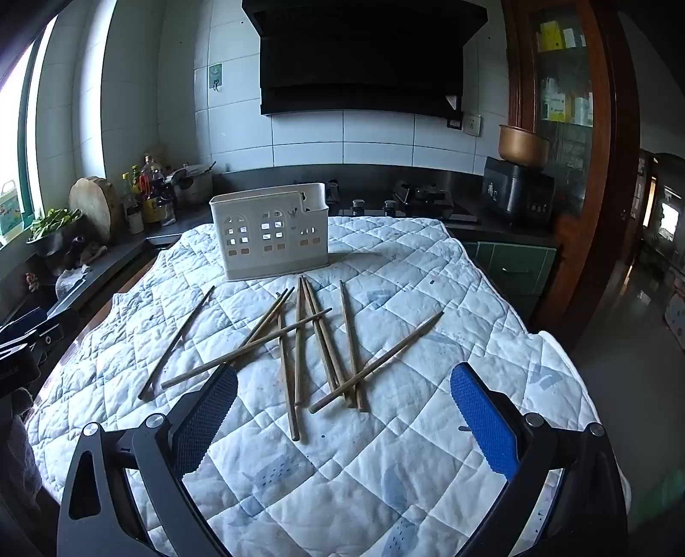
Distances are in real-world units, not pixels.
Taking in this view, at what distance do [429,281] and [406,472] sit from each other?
32.5 cm

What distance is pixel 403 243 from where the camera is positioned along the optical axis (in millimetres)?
578

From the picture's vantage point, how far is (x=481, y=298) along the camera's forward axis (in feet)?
1.28

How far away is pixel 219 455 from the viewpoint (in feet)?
0.62

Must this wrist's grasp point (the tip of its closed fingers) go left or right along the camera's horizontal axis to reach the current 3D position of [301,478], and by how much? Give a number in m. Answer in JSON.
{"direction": "left", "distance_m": 0.034}

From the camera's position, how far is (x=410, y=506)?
154 mm

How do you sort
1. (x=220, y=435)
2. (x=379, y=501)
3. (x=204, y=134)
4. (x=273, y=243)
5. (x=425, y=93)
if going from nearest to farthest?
1. (x=379, y=501)
2. (x=220, y=435)
3. (x=273, y=243)
4. (x=425, y=93)
5. (x=204, y=134)

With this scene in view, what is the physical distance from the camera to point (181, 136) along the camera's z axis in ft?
3.32

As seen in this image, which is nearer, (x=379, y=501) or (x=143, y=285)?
(x=379, y=501)

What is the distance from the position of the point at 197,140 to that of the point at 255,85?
40.3cm

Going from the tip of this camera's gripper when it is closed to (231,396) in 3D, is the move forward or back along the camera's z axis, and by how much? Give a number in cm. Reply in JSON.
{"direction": "back", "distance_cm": 2.9}

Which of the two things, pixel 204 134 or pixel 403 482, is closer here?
pixel 403 482

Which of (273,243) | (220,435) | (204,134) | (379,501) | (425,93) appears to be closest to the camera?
(379,501)

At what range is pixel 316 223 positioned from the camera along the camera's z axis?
0.44 metres

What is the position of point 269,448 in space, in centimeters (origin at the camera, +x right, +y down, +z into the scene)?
(-6.5, 14.1, 20.2)

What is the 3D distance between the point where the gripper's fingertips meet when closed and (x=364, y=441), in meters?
0.13

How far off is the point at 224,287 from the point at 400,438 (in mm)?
362

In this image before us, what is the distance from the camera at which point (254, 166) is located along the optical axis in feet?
3.75

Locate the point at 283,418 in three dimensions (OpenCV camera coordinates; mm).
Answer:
(-56, 123, 231)

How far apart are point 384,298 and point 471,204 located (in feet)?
2.88

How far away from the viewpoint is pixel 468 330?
0.33 metres

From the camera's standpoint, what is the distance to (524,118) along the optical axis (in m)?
0.85

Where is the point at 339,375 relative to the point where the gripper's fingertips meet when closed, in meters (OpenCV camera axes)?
(-0.003, 0.052, 0.143)

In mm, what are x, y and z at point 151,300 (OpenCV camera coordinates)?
(-351, 16, 396)

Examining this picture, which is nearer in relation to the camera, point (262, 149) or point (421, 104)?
point (421, 104)

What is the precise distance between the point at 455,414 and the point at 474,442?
0.04 m

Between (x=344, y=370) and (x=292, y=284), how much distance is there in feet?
0.65
